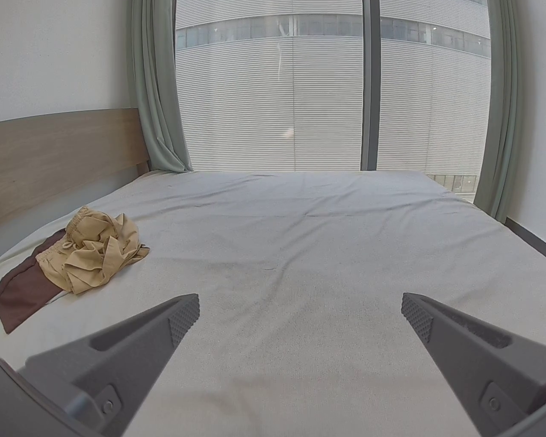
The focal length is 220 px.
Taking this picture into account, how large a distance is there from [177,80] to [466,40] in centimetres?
214.9

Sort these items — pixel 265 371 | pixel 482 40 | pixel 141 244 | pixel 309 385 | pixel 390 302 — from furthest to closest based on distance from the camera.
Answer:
pixel 482 40 > pixel 141 244 > pixel 390 302 > pixel 265 371 > pixel 309 385

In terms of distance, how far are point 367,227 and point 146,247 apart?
704mm

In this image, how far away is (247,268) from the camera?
1.854 ft

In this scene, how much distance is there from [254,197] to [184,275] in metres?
0.541

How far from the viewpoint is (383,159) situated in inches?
53.39

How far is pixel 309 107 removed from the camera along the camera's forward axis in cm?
137.6

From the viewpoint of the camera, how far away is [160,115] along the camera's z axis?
1.330 m

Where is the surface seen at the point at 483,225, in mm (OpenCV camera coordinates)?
(775, 55, 612)

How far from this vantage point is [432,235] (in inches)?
23.94

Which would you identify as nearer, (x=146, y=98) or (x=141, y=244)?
(x=141, y=244)

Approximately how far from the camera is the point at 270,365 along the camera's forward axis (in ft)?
1.094

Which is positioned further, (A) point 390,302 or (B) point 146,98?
(B) point 146,98

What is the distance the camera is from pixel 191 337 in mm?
389

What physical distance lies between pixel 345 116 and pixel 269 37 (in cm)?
77.6

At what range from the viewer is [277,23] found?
45.36 inches

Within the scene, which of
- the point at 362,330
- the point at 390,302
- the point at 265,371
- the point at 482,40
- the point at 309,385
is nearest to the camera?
the point at 309,385

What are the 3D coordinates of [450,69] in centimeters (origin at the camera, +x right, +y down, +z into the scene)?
(121.2, -98.8, 100.4)

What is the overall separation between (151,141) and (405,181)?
5.413 ft

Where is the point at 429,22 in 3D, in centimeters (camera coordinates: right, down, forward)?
(103.6, -129.8, 89.6)

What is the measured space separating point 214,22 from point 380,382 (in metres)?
1.943

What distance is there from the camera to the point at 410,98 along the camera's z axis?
1.158 m

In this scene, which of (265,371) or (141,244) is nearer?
(265,371)
